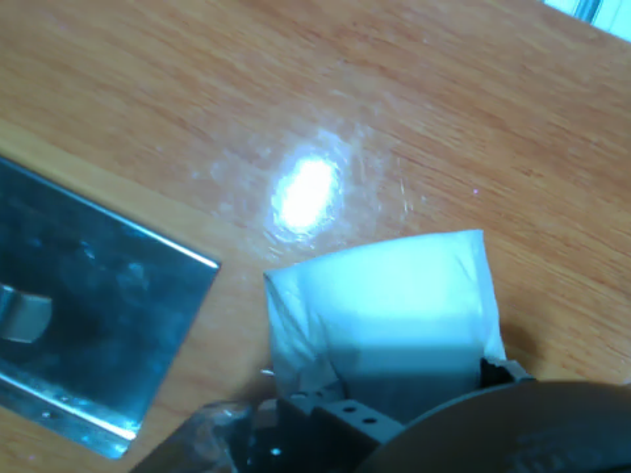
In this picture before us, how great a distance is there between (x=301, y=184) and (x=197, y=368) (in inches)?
4.07

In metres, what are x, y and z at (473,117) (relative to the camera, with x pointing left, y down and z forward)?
(-0.079, -0.059, 0.300)

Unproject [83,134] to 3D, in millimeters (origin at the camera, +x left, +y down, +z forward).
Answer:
(114, -50, 291)

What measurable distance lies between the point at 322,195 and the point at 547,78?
0.417ft

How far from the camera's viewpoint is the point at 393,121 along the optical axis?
0.976 ft

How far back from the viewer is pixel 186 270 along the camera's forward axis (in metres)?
0.288

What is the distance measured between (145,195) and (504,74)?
0.188 metres

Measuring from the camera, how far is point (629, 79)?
0.304 m

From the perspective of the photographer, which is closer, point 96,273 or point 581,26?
point 96,273

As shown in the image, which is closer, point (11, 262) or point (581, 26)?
point (11, 262)

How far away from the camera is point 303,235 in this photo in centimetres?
29.3

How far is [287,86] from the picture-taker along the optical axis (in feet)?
0.973

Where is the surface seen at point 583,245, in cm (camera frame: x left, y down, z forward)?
(-13.2, 0.4, 29.9)

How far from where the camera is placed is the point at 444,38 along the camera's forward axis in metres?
0.301

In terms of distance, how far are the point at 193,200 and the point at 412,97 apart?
0.120 metres

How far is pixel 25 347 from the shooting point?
0.282 m

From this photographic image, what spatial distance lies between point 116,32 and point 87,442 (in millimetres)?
200

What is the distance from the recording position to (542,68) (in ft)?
0.993

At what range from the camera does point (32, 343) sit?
0.282 metres

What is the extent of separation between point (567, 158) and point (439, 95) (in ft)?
0.232
